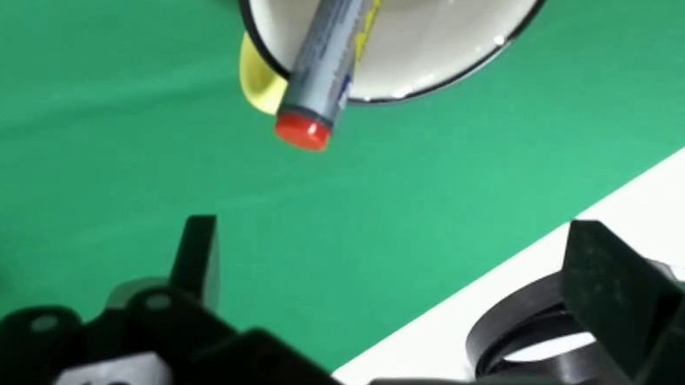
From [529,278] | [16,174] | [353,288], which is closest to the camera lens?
[16,174]

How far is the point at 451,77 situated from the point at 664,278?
100 millimetres

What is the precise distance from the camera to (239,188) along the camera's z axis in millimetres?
373

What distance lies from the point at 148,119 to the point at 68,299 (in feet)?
0.546

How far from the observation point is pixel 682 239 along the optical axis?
544 mm

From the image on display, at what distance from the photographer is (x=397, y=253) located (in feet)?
1.515

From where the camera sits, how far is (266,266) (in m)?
0.437

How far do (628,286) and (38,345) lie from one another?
11.3cm

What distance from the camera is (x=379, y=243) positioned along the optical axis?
44.8cm

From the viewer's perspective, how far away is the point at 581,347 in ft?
1.901

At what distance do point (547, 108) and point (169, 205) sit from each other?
226 millimetres

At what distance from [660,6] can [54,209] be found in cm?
34.0

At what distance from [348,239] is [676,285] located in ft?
1.010

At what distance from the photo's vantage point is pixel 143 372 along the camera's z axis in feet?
0.367

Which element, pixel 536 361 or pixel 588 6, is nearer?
pixel 588 6

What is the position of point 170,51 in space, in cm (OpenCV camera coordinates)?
(-8.0, -6.6, 29.0)

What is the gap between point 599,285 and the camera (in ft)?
0.489

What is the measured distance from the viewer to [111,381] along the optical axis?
11.0 centimetres

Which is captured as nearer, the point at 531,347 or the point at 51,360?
the point at 51,360

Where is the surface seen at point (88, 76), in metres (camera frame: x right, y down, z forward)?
(-0.119, -0.055, 0.288)

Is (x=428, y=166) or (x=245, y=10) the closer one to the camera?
(x=245, y=10)

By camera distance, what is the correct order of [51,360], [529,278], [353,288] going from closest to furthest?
[51,360], [353,288], [529,278]

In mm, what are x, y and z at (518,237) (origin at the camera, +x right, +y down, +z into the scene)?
(125, 32, 479)
